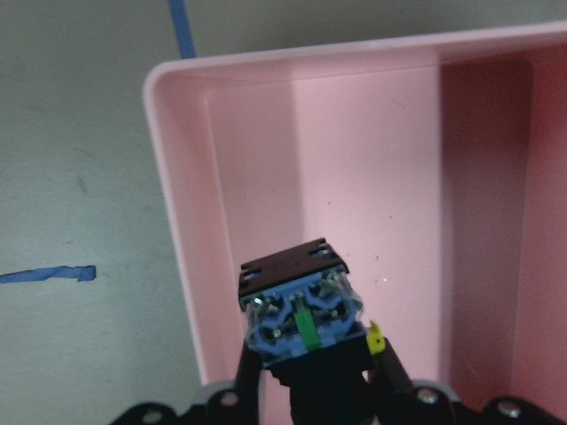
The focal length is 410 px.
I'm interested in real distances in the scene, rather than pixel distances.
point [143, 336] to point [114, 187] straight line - 12.0 cm
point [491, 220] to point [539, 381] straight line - 13.0 cm
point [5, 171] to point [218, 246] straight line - 15.6 cm
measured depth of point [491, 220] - 30.0 cm
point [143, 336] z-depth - 32.2 cm
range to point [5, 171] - 28.2 cm
